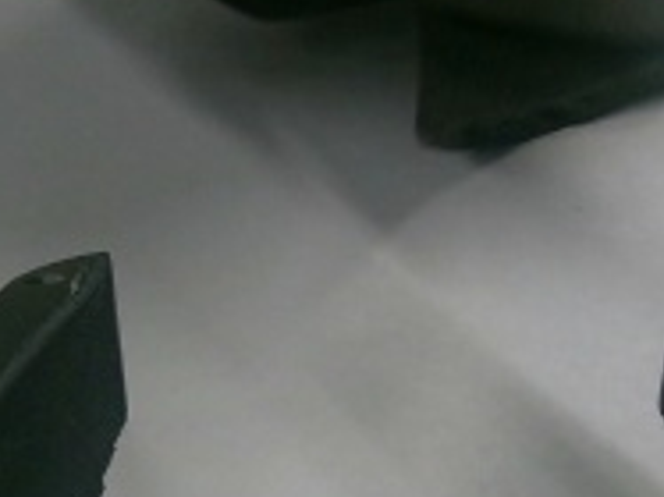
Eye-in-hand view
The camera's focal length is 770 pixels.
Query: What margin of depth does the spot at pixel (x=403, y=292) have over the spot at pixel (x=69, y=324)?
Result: 77mm
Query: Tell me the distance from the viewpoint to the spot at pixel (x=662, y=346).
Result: 141mm
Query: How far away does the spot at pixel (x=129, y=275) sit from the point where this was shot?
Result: 187mm
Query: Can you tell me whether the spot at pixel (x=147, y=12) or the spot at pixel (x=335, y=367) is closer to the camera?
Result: the spot at pixel (x=335, y=367)
